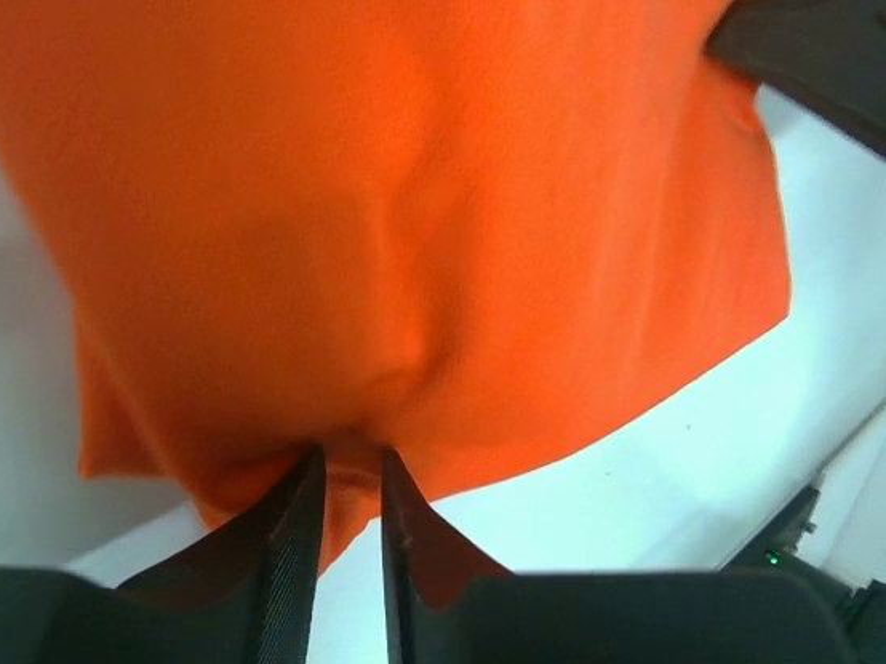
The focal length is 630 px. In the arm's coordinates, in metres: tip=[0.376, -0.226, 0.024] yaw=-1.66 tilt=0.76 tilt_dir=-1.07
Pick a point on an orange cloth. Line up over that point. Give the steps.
Orange cloth: at (458, 232)
Spot straight below the gripper: (337, 451)
Gap right in the image ≈ 0.032 m
Gap up in the image ≈ 0.049 m
Image right, in the arm's axes = (cos(yaw), sin(yaw)) = (cos(-1.66), sin(-1.66)) = (-0.089, -0.996)
Image up, in the arm's axes = (-sin(yaw), cos(yaw)) = (0.996, -0.089)
Move = gap right · image right + gap up · image up = 0.032 · (-0.089, -0.996) + 0.049 · (0.996, -0.089) = (0.046, -0.036) m
New position = tip + move = (0.376, -0.226) + (0.046, -0.036) = (0.422, -0.262) m
Distance to move = √(0.046² + (-0.036)²) = 0.058 m
Lined up before the move (within 0.02 m)? 0.058 ≥ 0.02, so no
